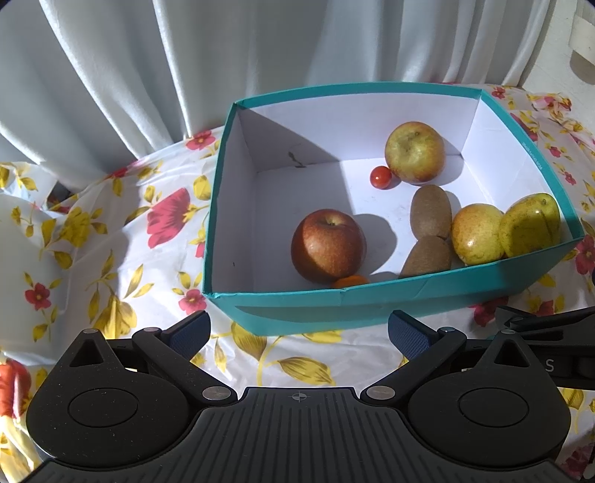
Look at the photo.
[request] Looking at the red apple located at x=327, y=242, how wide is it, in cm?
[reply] Roughly 6.4 cm.
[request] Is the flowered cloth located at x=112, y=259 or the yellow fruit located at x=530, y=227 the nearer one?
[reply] I'd say the yellow fruit.
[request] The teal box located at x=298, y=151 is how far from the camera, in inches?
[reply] Depth: 12.5 in.
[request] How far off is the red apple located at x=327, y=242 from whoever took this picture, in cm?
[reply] Close to 21.7 cm.
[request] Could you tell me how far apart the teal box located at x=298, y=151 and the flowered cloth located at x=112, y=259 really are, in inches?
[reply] Straight line: 10.8 in.
